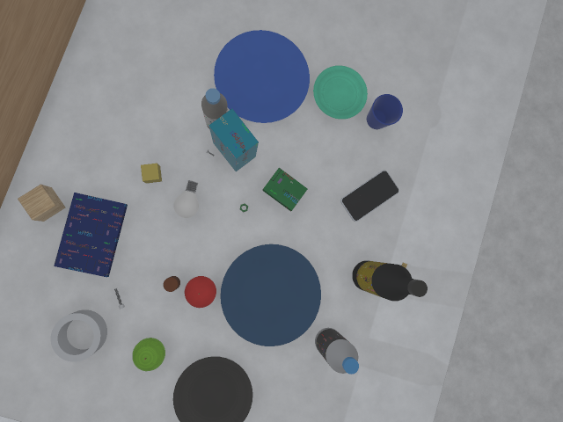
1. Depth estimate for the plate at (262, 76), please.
approx. 1.037 metres
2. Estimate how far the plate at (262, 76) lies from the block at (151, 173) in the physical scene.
approx. 0.371 metres
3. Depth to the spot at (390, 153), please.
approx. 1.061 metres
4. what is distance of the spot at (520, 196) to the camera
approx. 1.750 metres
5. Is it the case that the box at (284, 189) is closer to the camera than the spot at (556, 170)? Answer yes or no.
yes
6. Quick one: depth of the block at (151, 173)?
approx. 0.954 metres
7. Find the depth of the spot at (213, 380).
approx. 0.965 metres
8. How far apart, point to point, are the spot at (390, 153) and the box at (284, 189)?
approx. 0.299 metres
